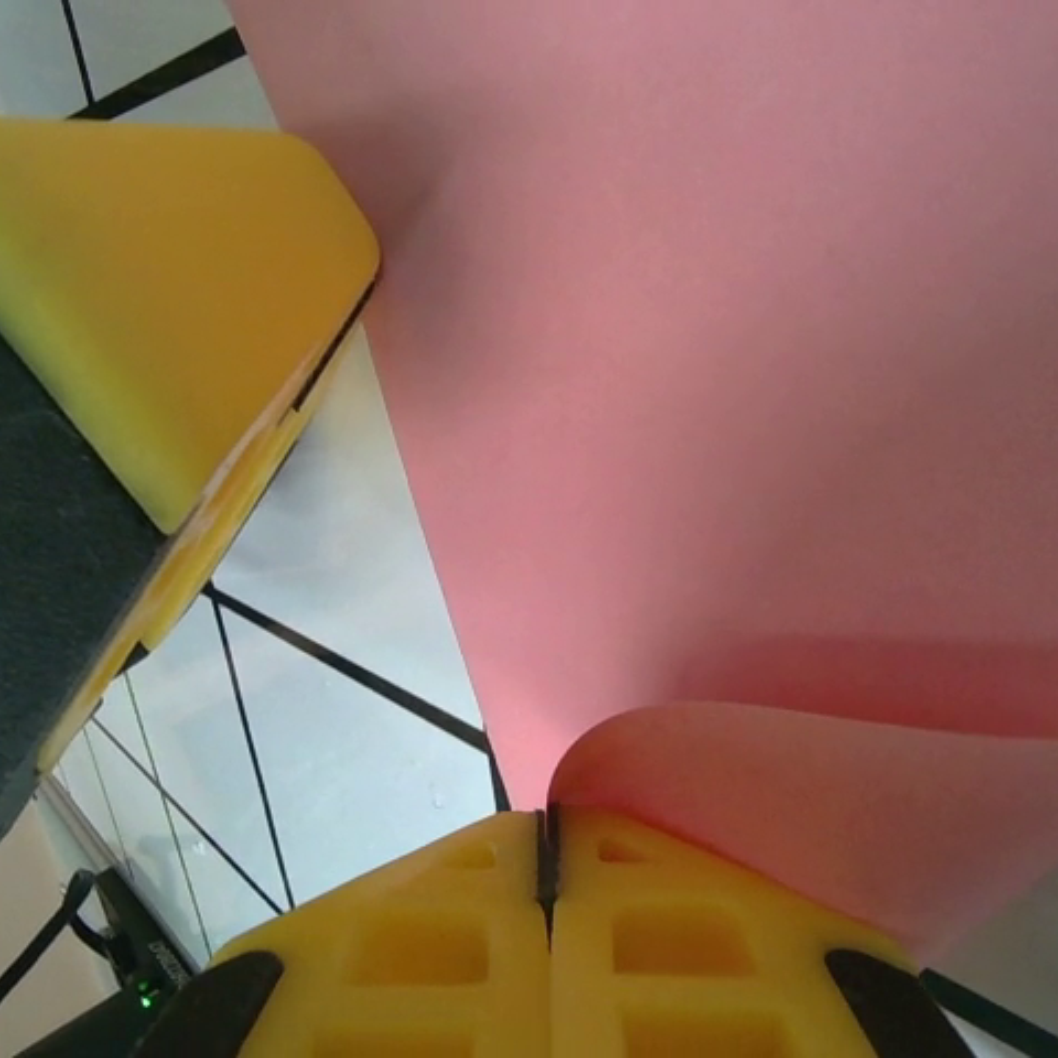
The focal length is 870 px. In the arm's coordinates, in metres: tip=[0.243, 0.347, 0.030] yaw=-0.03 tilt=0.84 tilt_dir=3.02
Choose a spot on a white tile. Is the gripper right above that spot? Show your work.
White tile: pixel (327, 556)
Spot straight below the gripper: (650, 792)
Gap right in the picture ≈ -0.072 m
Gap up in the picture ≈ 0.008 m
Picture right, in the arm's axes = (cos(yaw), sin(yaw)) = (cos(-0.03), sin(-0.03)) = (1.000, -0.030)
Picture up, in the arm's axes = (-sin(yaw), cos(yaw)) = (0.030, 1.000)
Move = gap right × picture right + gap up × picture up = -0.072 × (1.000, -0.030) + 0.008 × (0.030, 1.000) = (-0.072, 0.010) m
Goal = tip + move = (0.243, 0.347) + (-0.072, 0.010) = (0.171, 0.357) m
Length of the move = √((-0.072)² + 0.010²) = 0.073 m
Lined up (within 0.02 m)? 0.073 ≥ 0.02, so no
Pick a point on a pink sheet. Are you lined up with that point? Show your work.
Pink sheet: pixel (803, 329)
Spot straight below the gripper: (650, 792)
Gap right in the picture ≈ 0.015 m
Gap up in the picture ≈ 0.055 m
Picture right, in the arm's axes = (cos(yaw), sin(yaw)) = (cos(-0.03), sin(-0.03)) = (1.000, -0.030)
Picture up, in the arm's axes = (-sin(yaw), cos(yaw)) = (0.030, 1.000)
Move = gap right × picture right + gap up × picture up = 0.015 × (1.000, -0.030) + 0.055 × (0.030, 1.000) = (0.017, 0.055) m
Goal = tip + move = (0.243, 0.347) + (0.017, 0.055) = (0.260, 0.402) m
Length of the move = √(0.017² + 0.055²) = 0.058 m
Lined up (within 0.02 m)? 0.058 ≥ 0.02, so no
